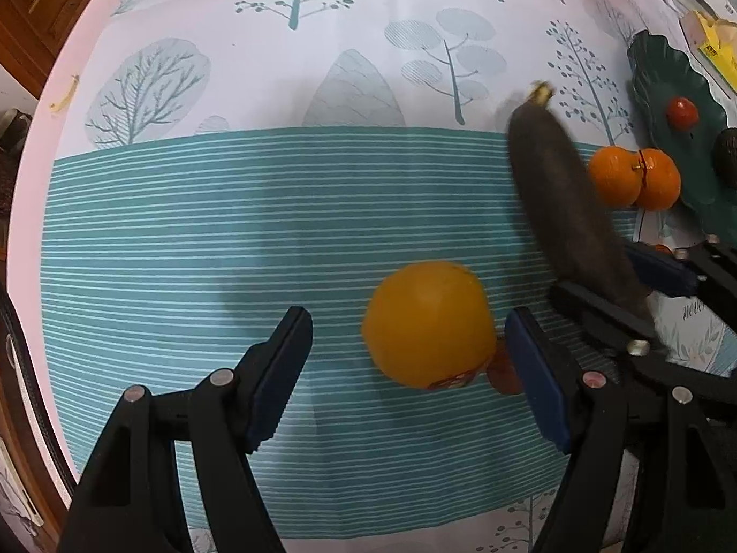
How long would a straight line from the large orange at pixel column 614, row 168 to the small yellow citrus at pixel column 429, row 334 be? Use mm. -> Close to 151 mm.
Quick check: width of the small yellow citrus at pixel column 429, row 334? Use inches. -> Roughly 2 in.
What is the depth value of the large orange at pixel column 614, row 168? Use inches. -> 7 in from the camera.
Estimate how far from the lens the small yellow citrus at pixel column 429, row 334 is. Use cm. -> About 11 cm from the camera.
